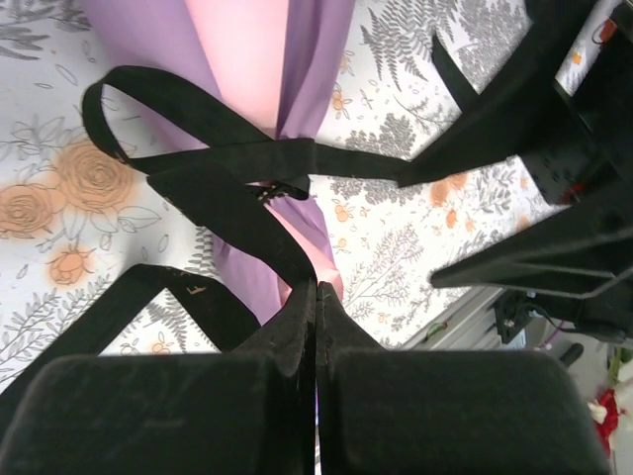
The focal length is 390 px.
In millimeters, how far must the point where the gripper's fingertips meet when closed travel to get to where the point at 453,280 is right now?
76

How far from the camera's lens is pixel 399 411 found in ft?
0.10

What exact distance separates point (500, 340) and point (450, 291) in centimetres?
15.7

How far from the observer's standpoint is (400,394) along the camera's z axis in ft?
0.10

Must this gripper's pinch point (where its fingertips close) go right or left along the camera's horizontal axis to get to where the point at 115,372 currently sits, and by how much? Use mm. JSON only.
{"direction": "left", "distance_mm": 18}

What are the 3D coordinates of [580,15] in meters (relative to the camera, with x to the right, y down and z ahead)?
(0.107, -0.089, 0.154)

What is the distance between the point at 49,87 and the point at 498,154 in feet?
0.84

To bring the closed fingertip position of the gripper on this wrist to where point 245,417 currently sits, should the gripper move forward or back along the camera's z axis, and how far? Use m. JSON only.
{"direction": "back", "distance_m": 0.116}

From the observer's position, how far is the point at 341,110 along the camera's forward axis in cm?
33.5

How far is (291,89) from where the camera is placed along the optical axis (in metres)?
0.25

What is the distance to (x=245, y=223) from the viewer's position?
0.17 m

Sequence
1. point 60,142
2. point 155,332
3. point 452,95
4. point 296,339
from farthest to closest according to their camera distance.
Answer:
1. point 452,95
2. point 155,332
3. point 60,142
4. point 296,339

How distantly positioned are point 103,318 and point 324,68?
0.695ft

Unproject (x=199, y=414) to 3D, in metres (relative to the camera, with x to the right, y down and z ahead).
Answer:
(-0.009, 0.014, 0.030)

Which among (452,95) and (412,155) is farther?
(452,95)

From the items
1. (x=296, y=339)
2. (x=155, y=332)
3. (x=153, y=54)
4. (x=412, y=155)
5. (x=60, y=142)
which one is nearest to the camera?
(x=296, y=339)

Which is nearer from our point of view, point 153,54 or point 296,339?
point 296,339

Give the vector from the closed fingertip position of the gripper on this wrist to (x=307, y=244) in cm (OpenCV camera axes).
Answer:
(-0.5, -1.4, 10.9)

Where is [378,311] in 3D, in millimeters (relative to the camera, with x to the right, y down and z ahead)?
(66, 73, 388)

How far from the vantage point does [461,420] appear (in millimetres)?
30

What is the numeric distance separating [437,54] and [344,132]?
155 mm

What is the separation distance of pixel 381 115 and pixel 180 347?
0.27 m

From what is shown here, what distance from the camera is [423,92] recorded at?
395mm

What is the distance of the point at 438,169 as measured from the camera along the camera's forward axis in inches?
8.64

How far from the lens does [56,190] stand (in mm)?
220

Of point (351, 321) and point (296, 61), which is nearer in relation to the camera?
point (351, 321)

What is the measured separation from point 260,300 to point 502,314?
40.2 cm
